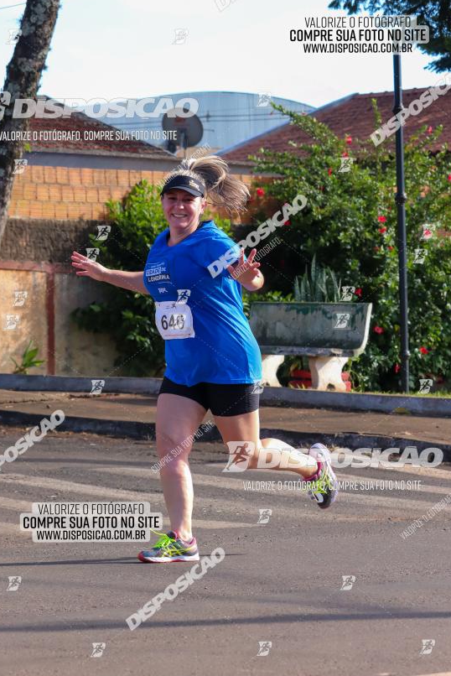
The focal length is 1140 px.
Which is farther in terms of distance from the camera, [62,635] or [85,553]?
[85,553]

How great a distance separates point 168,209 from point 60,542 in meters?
2.05

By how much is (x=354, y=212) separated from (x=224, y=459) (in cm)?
713

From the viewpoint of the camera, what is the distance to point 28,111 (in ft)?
45.1

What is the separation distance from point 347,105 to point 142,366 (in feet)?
55.0

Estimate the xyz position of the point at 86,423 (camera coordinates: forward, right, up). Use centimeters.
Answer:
(1196, -146, -90)

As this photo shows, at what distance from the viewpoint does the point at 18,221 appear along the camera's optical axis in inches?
631

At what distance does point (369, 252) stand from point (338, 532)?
10.1 metres

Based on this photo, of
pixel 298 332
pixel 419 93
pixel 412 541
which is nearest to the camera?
pixel 412 541

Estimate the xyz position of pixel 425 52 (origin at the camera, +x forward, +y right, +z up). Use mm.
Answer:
(13332, 2330, 3327)

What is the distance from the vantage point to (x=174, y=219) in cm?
600

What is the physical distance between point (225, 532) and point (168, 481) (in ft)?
3.43

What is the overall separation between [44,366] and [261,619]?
11.7 meters

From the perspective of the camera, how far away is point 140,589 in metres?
5.29

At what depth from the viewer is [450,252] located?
16740 mm

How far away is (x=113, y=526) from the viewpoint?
6.99 m

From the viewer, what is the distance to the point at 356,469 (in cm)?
963

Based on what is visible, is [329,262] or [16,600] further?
[329,262]

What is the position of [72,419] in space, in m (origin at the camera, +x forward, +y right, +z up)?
(12.09, -1.62, -0.87)

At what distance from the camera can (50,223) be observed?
53.3 feet

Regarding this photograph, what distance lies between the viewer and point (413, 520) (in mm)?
7233

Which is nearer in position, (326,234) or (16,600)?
(16,600)

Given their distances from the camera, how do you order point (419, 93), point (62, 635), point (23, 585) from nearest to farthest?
point (62, 635)
point (23, 585)
point (419, 93)
